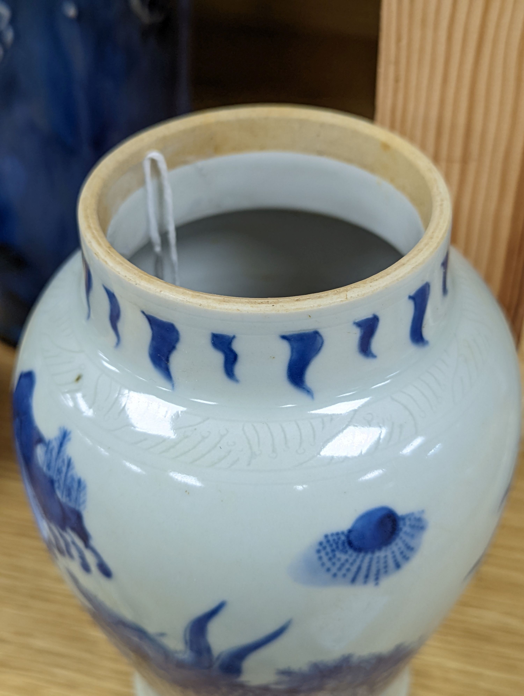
Along the camera's viewing axis, the unglazed rim edge is 12.1 inches out.
Along the camera's viewing axis, the white string tag loop is 14.9 inches out.
Along the camera's viewing axis, point column 62, row 394 is 13.3 inches out.
Along the camera's viewing axis, point column 112, row 387 is 13.0 inches out.
